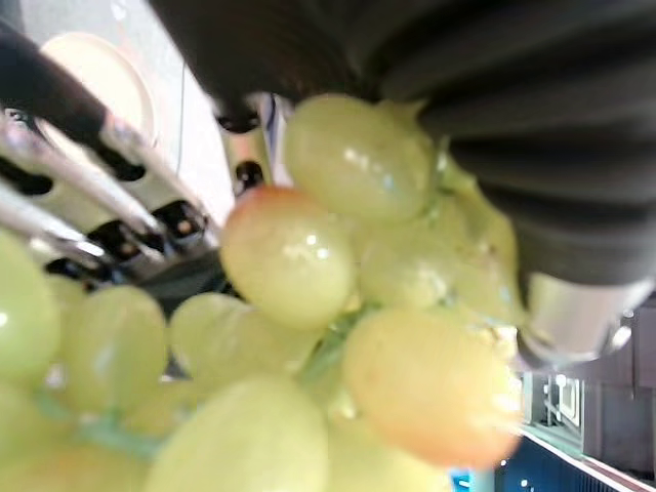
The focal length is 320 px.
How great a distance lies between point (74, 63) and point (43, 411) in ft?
1.891

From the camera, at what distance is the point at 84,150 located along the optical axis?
4.24 inches

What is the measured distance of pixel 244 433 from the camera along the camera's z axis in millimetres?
50

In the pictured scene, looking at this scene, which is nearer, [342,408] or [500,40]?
[500,40]

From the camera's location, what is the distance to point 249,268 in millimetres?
75

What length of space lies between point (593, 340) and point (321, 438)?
63mm

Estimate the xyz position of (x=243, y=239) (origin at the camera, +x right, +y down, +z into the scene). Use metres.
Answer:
(-0.021, -0.006, 0.076)

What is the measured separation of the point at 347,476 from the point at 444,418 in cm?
2.0

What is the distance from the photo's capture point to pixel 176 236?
142 mm

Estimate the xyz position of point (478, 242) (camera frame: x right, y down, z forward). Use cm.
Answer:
(3.0, -0.5, 6.7)

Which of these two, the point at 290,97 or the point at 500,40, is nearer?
the point at 500,40

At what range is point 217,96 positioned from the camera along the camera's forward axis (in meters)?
0.082

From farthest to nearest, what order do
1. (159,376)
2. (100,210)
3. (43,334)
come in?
1. (100,210)
2. (159,376)
3. (43,334)

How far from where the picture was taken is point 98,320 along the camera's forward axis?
0.242 feet

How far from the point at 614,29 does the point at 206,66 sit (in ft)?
0.234

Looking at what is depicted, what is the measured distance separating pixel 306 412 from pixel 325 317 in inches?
0.83

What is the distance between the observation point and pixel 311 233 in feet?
0.234

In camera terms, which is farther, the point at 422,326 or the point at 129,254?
the point at 129,254

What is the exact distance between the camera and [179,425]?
0.207ft

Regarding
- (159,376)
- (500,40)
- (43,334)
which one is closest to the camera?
(500,40)

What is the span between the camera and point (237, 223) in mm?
78

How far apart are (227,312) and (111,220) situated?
0.075 meters

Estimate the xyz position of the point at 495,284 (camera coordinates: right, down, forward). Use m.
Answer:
(0.036, 0.004, 0.072)
